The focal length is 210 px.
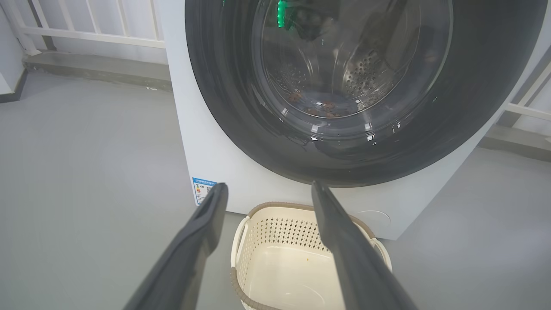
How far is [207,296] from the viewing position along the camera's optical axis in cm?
42.5

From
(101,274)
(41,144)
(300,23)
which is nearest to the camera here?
(300,23)

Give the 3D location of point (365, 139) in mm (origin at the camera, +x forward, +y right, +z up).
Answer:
(378, 163, 20)

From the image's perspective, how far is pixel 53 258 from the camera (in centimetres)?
44.0

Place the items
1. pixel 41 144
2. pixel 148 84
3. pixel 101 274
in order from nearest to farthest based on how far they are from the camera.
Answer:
pixel 101 274 → pixel 41 144 → pixel 148 84

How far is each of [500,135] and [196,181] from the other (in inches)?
62.30

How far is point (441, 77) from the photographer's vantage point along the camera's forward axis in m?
0.30

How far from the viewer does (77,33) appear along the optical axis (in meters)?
1.03

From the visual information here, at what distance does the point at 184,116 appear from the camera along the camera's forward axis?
1.355ft

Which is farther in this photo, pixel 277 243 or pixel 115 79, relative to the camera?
pixel 115 79

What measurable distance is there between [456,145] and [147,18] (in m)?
1.27

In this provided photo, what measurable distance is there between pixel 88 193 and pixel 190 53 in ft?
1.85

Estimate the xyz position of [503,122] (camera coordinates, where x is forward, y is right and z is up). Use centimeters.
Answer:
(119.4, 137.0, 16.6)

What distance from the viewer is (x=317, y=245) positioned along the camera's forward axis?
0.53 meters

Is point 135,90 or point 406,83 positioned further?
point 135,90

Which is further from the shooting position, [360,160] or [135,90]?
[135,90]

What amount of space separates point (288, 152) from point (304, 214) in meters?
0.18

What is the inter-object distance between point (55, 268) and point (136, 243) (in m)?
0.16

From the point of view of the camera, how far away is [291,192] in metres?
0.50

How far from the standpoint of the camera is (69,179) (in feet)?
2.02

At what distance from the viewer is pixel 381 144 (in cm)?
36.7

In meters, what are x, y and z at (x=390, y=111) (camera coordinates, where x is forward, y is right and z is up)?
(0.368, 0.204, 0.068)

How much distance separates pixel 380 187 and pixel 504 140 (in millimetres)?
1207
